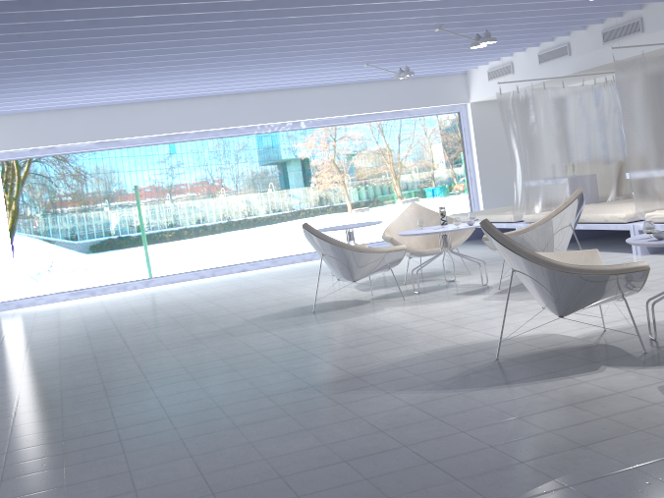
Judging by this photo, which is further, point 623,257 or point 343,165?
point 343,165

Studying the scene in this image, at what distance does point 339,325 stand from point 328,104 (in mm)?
6421

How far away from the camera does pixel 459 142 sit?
49.0ft

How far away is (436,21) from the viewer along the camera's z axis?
325 inches

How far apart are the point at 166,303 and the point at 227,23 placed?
3.54m

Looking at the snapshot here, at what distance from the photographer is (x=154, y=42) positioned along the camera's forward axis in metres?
7.83

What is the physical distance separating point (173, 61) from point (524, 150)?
13.7 feet

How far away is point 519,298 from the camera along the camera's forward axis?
21.6 feet

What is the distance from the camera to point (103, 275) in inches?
522

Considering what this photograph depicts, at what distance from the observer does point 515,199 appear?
1022 centimetres

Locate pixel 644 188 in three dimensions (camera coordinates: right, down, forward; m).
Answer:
(2.98, -0.58, 8.12)

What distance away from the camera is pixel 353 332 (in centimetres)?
613

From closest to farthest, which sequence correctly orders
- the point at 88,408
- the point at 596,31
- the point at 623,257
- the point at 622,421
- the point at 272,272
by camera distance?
the point at 622,421 < the point at 88,408 < the point at 623,257 < the point at 596,31 < the point at 272,272

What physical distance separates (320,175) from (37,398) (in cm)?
919

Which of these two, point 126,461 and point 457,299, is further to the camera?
point 457,299

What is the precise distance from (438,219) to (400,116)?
168 inches

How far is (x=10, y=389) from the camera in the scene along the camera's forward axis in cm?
584

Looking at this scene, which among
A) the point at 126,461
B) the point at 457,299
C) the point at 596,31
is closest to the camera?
the point at 126,461

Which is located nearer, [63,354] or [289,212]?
[63,354]

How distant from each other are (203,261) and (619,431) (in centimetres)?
1094

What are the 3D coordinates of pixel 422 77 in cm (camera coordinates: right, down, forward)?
(135, -255, 1279)

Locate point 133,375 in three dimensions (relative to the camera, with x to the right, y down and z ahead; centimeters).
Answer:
(-127, 81, 570)

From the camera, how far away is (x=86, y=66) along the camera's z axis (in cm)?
834
